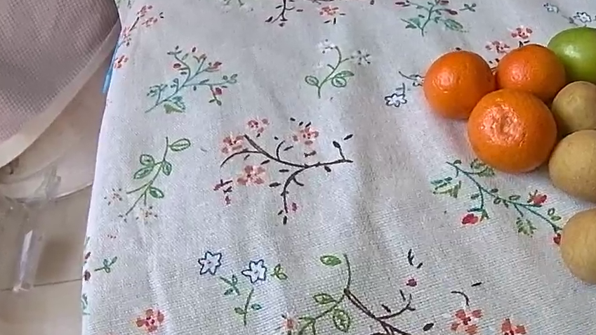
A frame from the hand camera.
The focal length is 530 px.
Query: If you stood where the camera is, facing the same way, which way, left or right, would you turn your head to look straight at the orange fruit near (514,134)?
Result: right
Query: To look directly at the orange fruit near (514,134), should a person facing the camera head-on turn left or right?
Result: left
